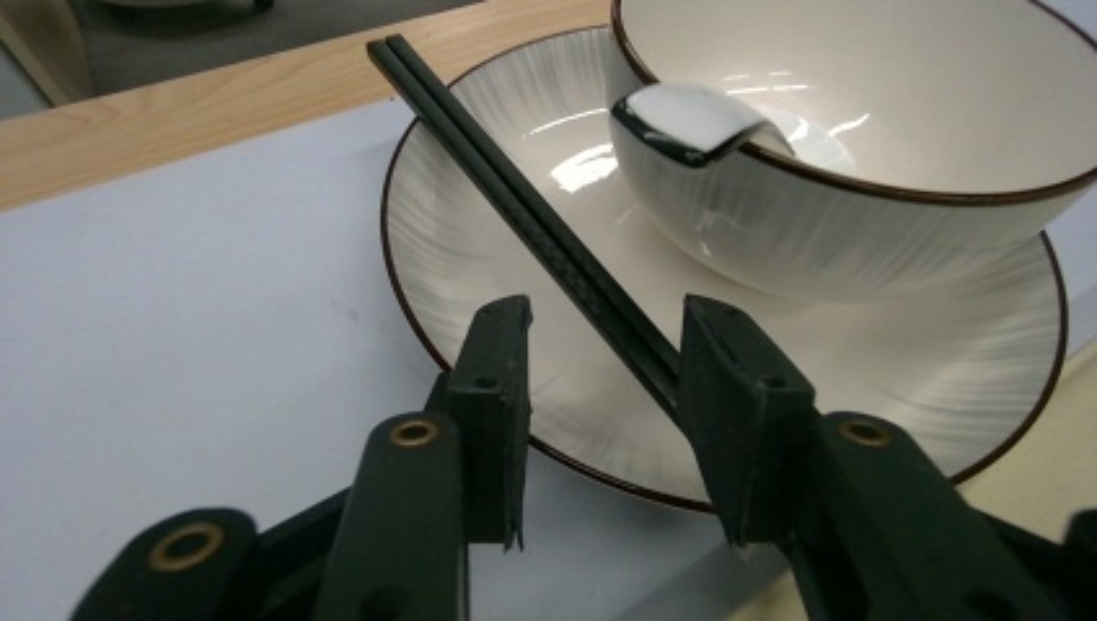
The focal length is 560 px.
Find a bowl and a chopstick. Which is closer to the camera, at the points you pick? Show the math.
Bowl: at (927, 97), depth ≈ 15.6 cm
Chopstick: at (588, 283), depth ≈ 12.6 cm
Compare the depths: 12.6 < 15.6
Answer: chopstick
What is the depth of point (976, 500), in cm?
13.5
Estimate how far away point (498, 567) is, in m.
0.126
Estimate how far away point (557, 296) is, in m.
0.163
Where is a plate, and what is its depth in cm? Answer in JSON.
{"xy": [937, 360], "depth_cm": 14.4}
